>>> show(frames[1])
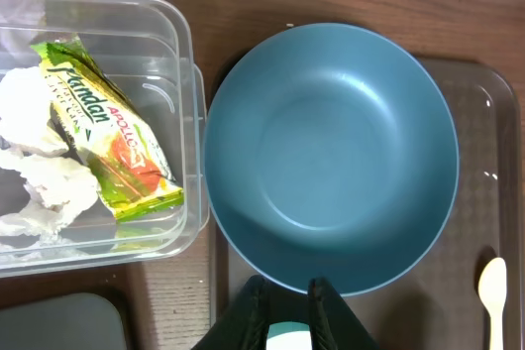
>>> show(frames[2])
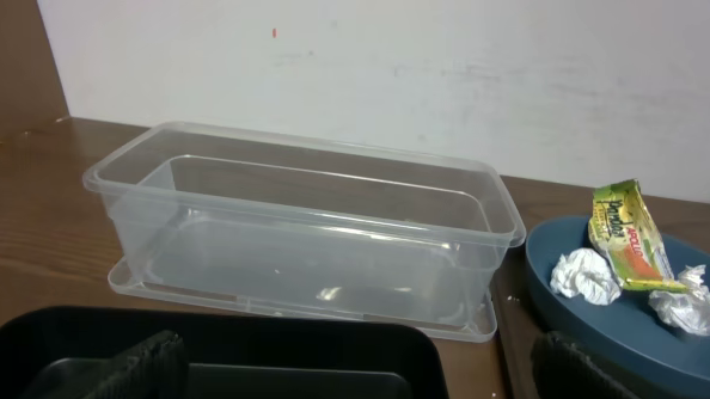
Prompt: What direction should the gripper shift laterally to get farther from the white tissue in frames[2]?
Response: left

